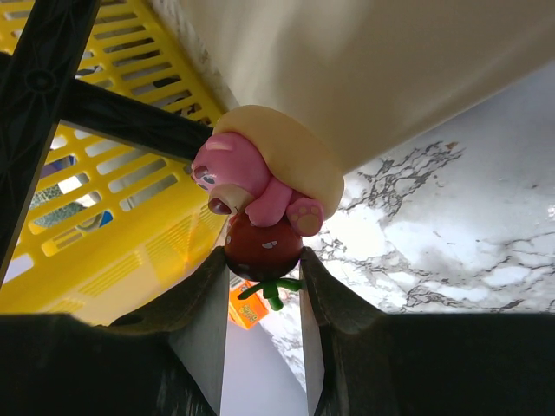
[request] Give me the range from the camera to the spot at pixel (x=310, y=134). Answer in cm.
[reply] 12.9 cm
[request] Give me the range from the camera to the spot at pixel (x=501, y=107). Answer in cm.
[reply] 11.6 cm
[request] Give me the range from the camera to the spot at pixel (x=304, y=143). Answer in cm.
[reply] 12.7 cm
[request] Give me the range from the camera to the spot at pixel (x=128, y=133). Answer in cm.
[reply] 19.7 cm
